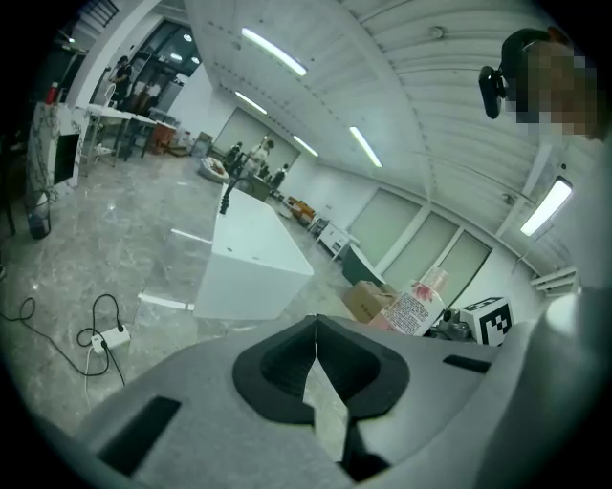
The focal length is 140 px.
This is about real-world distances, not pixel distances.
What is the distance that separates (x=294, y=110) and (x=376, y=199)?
3742 millimetres

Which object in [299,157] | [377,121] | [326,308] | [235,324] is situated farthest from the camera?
[299,157]

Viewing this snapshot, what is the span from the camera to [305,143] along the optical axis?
505.7 cm

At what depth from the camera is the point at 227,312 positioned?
2.898ft

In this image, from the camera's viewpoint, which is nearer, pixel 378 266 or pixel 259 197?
pixel 259 197

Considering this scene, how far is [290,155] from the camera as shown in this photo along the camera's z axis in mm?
5920

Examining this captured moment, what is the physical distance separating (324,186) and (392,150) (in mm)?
3362

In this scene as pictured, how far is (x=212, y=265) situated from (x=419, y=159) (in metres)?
3.253

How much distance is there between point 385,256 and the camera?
3524mm

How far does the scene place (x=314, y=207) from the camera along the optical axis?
5.757 metres

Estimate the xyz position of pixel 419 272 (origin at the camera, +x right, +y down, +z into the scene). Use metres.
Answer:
(2.549, 0.672, 2.888)

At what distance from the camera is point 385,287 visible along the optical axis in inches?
102.20

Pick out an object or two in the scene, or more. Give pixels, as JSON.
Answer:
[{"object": "bottle", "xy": [413, 307]}]

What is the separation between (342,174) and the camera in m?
5.309

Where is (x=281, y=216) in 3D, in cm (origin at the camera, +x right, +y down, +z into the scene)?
(-97.3, -94.4, 477.6)

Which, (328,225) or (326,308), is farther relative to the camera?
(328,225)

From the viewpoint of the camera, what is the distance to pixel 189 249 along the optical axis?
3.852 feet

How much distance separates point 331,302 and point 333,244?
7.656ft
